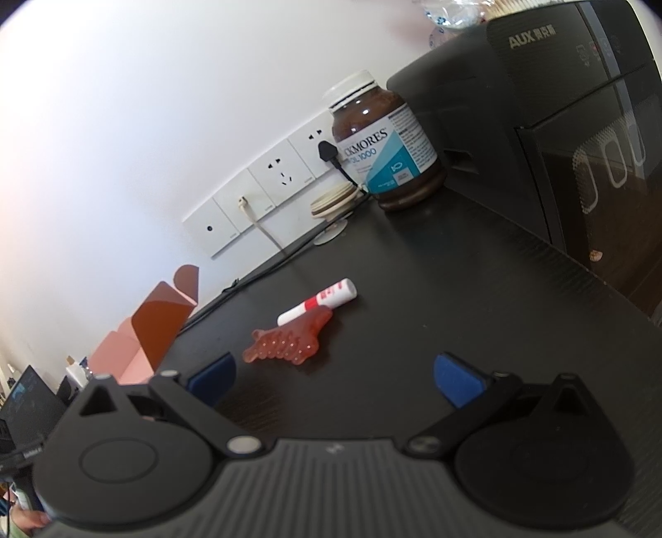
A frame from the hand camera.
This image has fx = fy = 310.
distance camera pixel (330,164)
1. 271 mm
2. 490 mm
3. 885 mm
2.
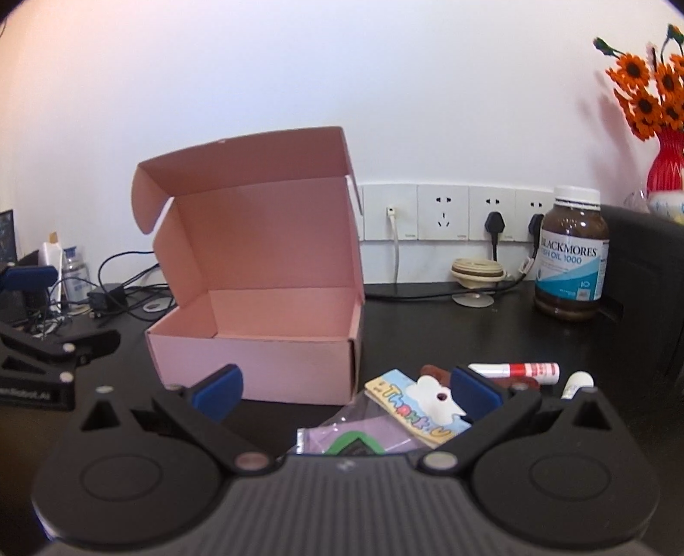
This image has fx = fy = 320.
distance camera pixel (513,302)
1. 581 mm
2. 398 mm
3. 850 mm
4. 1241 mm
2.
